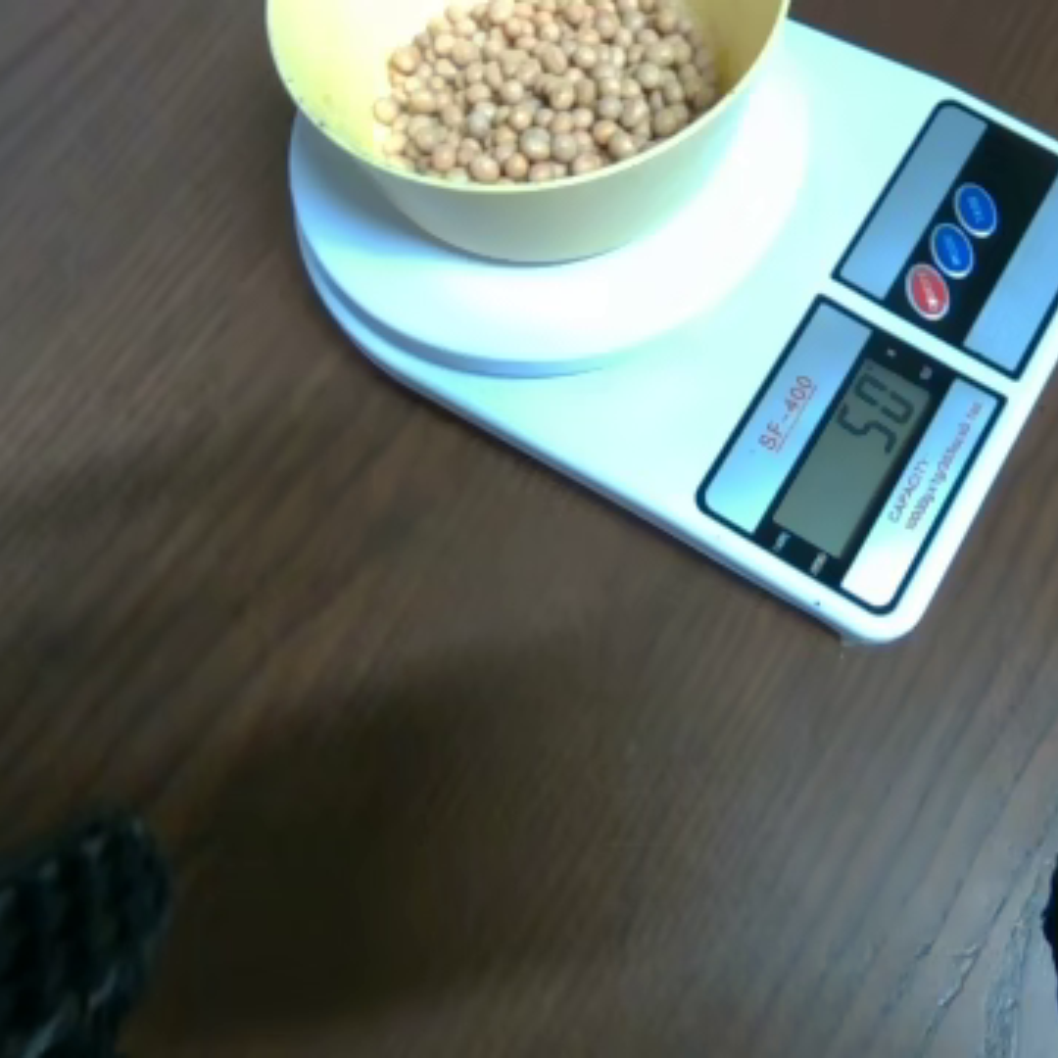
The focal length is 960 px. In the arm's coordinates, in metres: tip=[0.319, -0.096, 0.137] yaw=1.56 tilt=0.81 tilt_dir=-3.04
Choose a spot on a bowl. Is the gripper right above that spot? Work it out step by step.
Bowl: at (521, 216)
Going straight down, the gripper lands at: (673, 875)
Gap right in the image ≈ -0.028 m
Gap up in the image ≈ 0.136 m
Image right, in the arm's axes = (cos(yaw), sin(yaw)) = (cos(1.56), sin(1.56)) = (0.011, 1.000)
Image up, in the arm's axes = (-sin(yaw), cos(yaw)) = (-1.000, 0.011)
Move = gap right × image right + gap up × image up = -0.028 × (0.011, 1.000) + 0.136 × (-1.000, 0.011) = (-0.136, -0.027) m
New position = tip + move = (0.319, -0.096) + (-0.136, -0.027) = (0.183, -0.123) m
Length of the move = √((-0.136)² + (-0.027)²) = 0.139 m
Lined up (within 0.02 m)? 0.139 ≥ 0.02, so no
